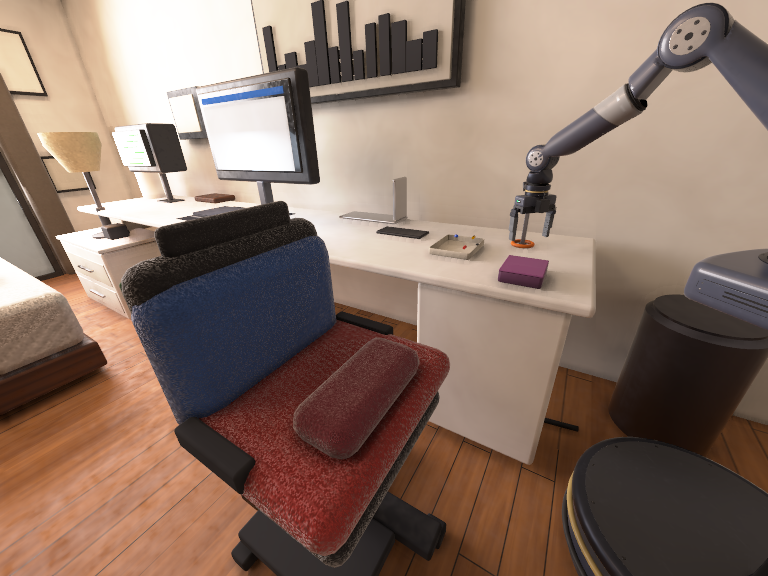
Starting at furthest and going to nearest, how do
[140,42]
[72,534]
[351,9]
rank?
1. [140,42]
2. [351,9]
3. [72,534]

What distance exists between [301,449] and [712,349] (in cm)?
136.0

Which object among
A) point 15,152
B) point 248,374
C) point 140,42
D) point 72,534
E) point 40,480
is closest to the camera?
point 248,374

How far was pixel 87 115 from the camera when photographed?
10.828ft

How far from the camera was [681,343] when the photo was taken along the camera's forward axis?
111.2cm

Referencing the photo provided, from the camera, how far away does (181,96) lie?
8.112 ft

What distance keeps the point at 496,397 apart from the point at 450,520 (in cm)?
45.2

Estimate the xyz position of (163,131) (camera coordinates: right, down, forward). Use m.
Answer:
(-1.688, -1.198, 2.371)

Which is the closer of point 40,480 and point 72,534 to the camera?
point 72,534

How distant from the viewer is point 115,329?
7.585ft

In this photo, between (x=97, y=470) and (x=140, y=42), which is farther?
(x=140, y=42)

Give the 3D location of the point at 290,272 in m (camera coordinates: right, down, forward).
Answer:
(-0.259, -0.043, 0.858)

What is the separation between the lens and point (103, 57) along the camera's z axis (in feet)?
9.758

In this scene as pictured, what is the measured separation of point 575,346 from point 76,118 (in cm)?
498.8

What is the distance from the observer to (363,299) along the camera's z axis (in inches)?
94.60

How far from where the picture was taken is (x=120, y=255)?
2.280 m

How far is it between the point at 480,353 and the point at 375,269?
492mm

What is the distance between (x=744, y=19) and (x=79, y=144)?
11.526 feet

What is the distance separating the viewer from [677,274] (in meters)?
1.349

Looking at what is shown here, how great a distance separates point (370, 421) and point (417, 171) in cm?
149.0

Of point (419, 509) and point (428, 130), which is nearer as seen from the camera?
point (419, 509)

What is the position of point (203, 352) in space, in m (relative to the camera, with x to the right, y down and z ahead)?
(-0.399, 0.143, 0.685)

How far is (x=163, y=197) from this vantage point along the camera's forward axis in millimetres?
2980
